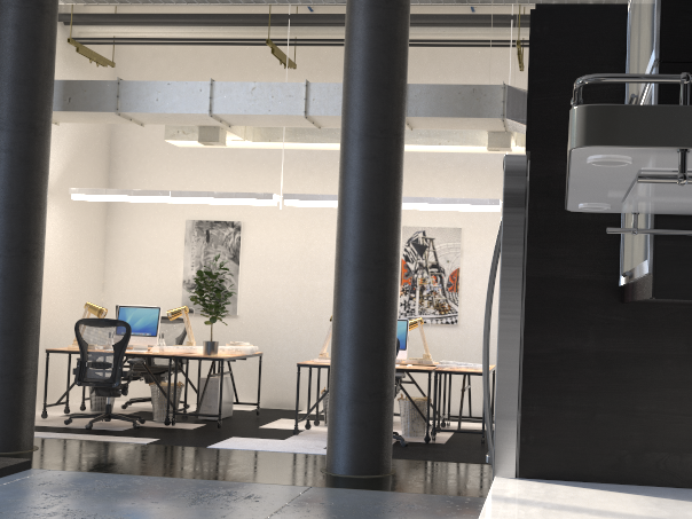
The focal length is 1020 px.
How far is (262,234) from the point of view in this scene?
509 inches

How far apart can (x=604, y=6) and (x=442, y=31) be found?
8.90 meters

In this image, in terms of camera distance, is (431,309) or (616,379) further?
(431,309)

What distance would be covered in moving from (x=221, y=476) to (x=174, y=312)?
13.4 feet

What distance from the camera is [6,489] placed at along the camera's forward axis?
7042 millimetres

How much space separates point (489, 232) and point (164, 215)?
13.7 feet

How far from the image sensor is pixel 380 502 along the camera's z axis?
6.93m

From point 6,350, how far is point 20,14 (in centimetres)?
281

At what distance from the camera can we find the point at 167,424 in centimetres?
1055

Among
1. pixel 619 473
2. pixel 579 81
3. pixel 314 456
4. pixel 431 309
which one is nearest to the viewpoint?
pixel 579 81

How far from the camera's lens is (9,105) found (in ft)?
28.6

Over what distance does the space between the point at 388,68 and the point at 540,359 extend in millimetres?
5689

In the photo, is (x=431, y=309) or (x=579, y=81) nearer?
(x=579, y=81)

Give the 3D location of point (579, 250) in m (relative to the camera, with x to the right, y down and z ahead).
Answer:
(0.63, -0.02, 2.71)

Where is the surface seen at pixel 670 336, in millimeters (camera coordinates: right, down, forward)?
(866, 205, 2652)

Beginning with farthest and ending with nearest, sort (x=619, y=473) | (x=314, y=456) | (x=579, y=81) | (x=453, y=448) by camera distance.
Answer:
(x=453, y=448) → (x=314, y=456) → (x=619, y=473) → (x=579, y=81)

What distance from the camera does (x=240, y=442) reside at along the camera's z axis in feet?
31.6

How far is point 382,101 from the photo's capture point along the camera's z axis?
8093mm

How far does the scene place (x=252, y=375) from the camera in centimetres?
1287

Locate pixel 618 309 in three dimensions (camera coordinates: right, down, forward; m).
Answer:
(0.73, 0.14, 2.68)

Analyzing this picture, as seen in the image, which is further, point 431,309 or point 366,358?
point 431,309

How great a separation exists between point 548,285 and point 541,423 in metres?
0.37

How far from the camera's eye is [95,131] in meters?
13.0
